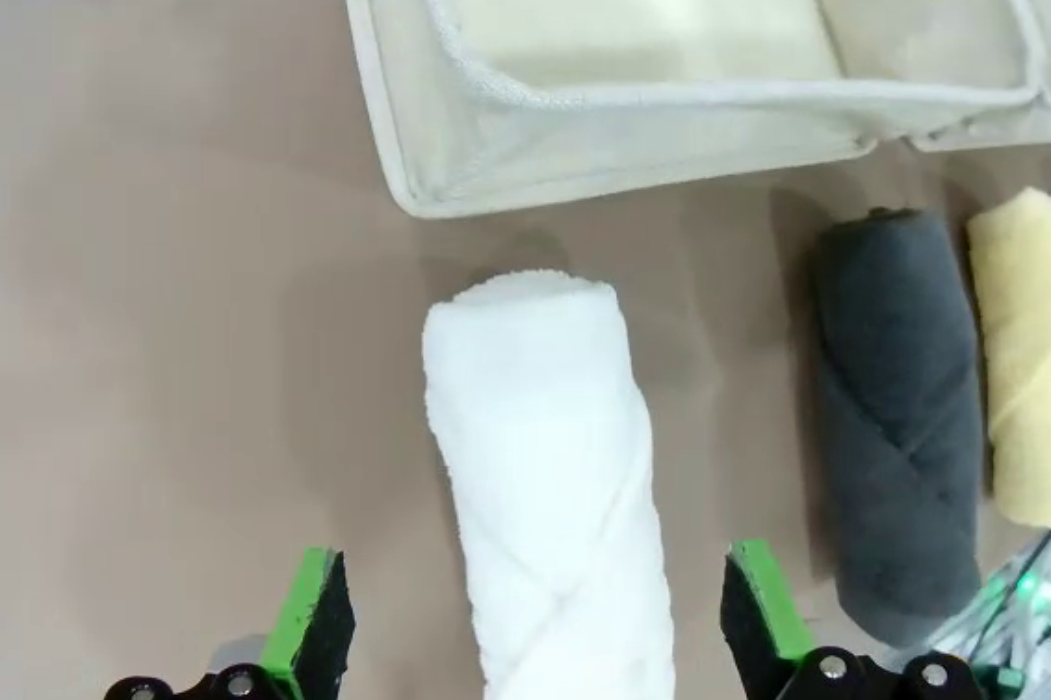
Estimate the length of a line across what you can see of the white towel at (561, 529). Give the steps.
Physical span ~ 7.7 cm
Endpoints: (461, 548), (657, 512)
Span in pixels = sqrt((657 - 461)**2 + (548 - 512)**2) = 199 px
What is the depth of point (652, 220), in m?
0.316
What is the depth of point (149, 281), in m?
0.253
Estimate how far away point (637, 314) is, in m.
0.316
